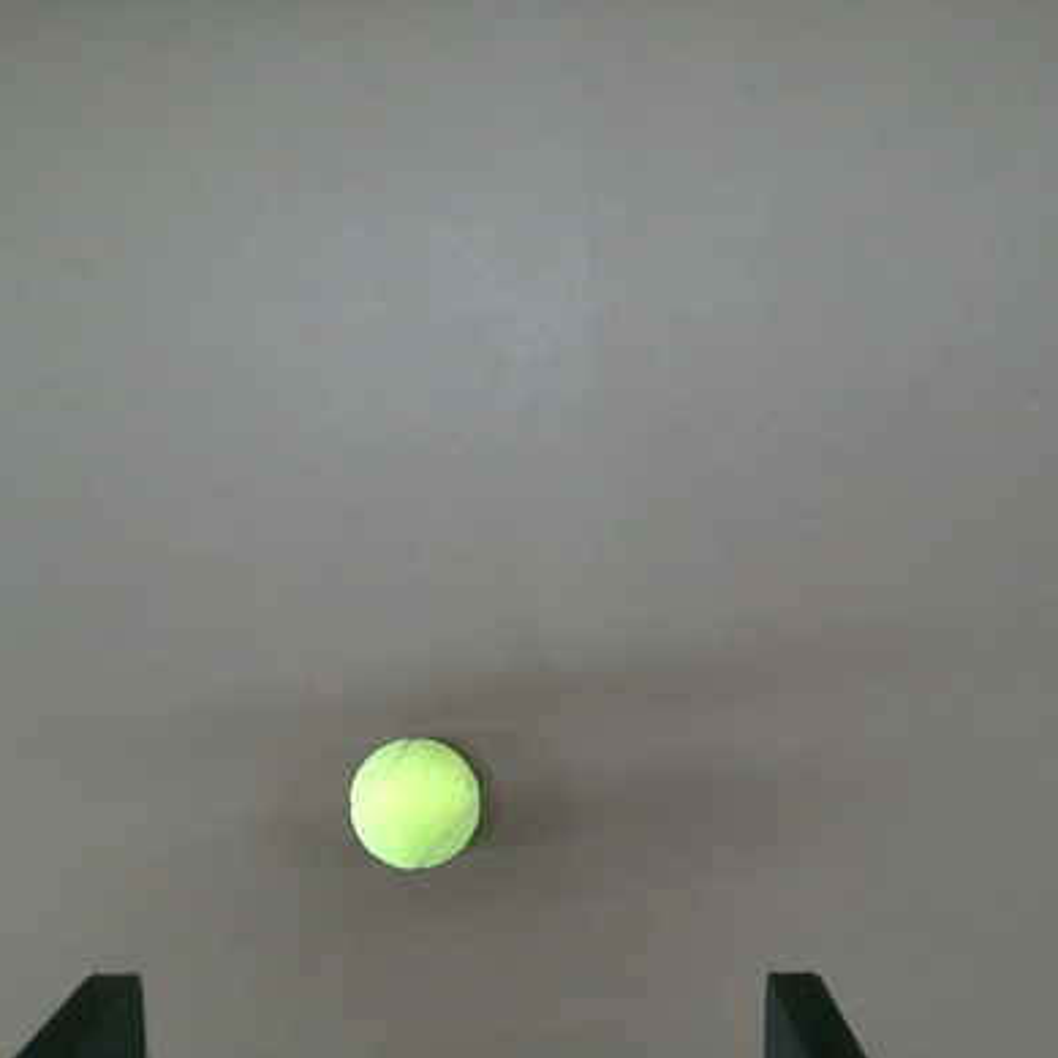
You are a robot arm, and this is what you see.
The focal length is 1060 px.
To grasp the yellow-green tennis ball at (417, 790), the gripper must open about 6.1 centimetres.
